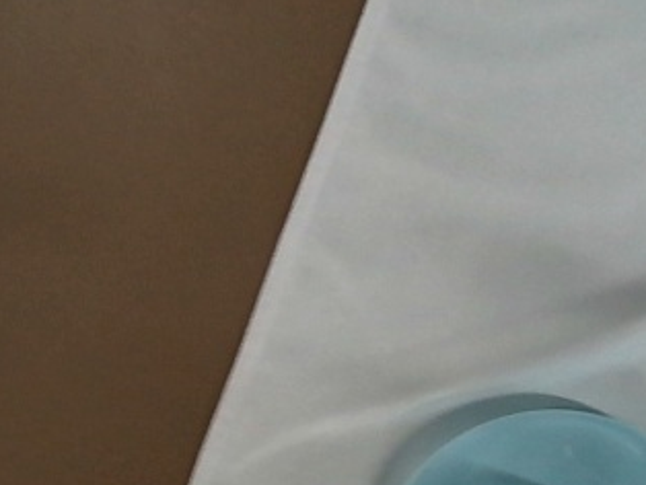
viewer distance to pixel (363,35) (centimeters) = 42.4
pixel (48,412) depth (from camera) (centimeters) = 45.8
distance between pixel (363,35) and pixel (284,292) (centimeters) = 14.4
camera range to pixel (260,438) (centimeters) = 45.7
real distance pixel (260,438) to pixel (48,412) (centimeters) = 12.6
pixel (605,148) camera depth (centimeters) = 42.9
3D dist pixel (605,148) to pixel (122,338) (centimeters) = 28.4
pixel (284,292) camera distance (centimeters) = 44.4
